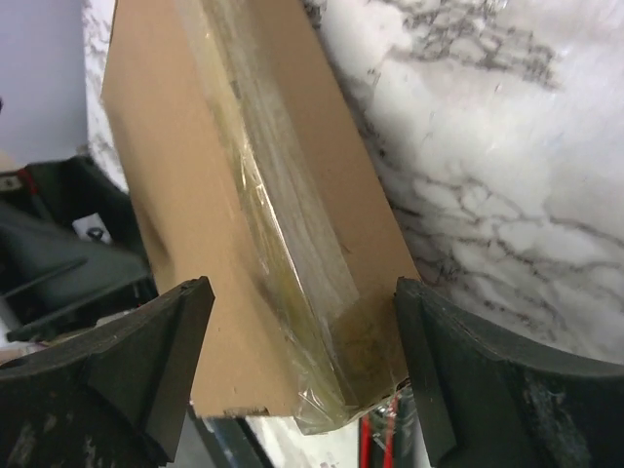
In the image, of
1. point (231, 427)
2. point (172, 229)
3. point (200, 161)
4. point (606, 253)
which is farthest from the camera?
point (231, 427)

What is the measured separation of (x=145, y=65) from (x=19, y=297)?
155 millimetres

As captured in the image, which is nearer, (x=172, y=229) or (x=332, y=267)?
(x=332, y=267)

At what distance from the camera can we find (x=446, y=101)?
160 millimetres

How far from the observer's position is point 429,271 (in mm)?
185

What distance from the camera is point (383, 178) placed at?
0.193 metres

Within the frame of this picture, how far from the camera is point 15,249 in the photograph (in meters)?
0.221

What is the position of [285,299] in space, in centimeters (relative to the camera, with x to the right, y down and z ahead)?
(-1.1, 2.3, 14.2)

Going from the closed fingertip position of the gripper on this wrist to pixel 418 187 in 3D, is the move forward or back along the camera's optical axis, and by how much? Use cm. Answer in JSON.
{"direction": "forward", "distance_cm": 3.0}

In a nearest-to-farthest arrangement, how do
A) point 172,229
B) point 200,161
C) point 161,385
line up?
point 161,385 → point 200,161 → point 172,229

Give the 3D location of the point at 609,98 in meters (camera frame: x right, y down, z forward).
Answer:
(0.094, -0.044, 0.120)

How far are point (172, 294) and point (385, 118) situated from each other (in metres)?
0.126

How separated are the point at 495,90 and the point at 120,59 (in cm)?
23.4

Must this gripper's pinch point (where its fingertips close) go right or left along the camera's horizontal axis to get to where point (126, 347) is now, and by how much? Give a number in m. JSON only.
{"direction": "left", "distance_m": 0.037}

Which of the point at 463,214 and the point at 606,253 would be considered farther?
the point at 463,214

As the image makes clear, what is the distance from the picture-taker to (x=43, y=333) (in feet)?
0.741

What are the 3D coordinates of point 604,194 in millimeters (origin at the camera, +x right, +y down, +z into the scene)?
(97, -14, 127)

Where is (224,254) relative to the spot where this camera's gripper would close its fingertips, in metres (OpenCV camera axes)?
(-0.036, -0.011, 0.028)

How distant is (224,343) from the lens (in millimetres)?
199

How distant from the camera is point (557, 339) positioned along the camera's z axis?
5.83 inches

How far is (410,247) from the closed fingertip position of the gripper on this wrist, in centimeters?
6.9

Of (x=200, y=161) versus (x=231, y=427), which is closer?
(x=200, y=161)

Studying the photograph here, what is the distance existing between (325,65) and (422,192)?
7.2 cm

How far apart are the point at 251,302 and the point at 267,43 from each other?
0.109 meters

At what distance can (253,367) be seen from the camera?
6.94 inches

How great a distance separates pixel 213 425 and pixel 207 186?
38.7cm

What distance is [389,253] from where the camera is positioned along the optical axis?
15.2 centimetres
